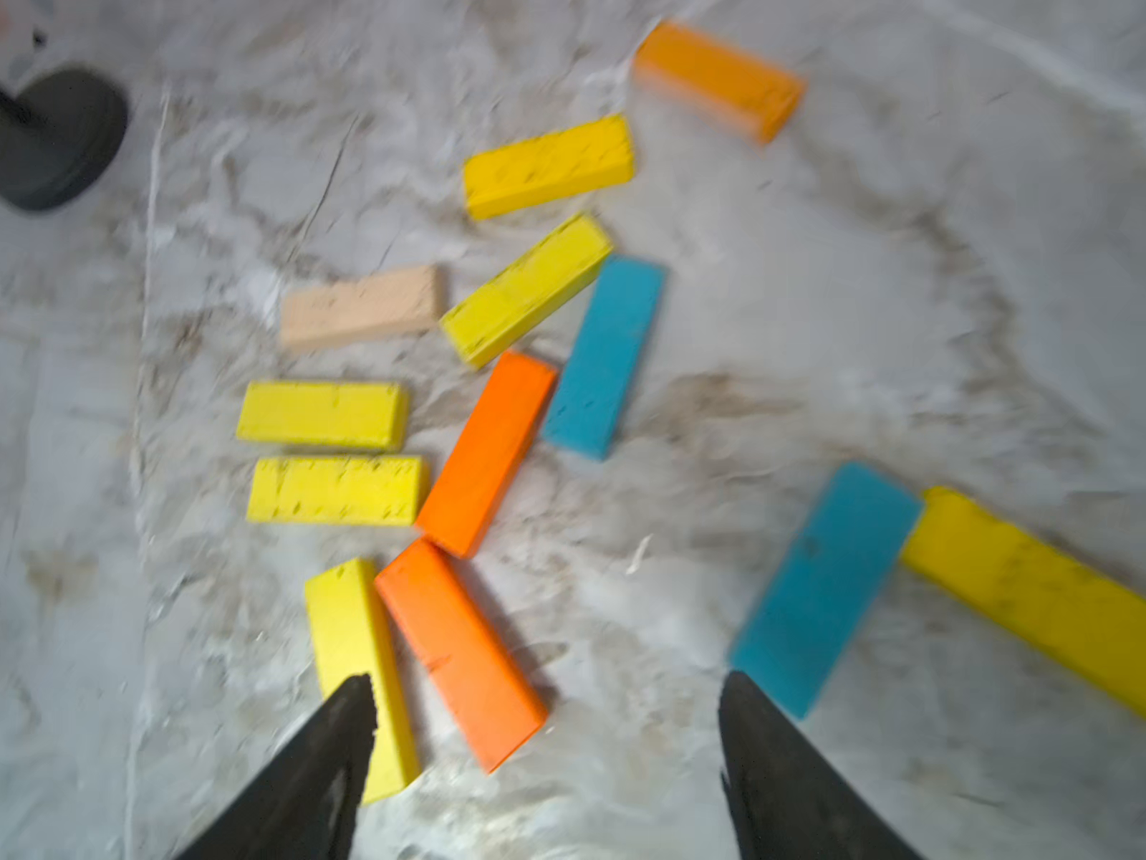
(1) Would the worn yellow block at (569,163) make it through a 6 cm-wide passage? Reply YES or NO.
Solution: YES
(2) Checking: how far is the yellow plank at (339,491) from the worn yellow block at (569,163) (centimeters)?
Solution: Estimated: 19.4 cm.
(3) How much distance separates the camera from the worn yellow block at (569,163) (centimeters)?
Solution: 25.4 cm.
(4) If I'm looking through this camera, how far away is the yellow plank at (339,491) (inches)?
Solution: I'd estimate 9.1 in.
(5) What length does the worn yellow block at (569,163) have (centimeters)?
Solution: Maybe 9.1 cm.
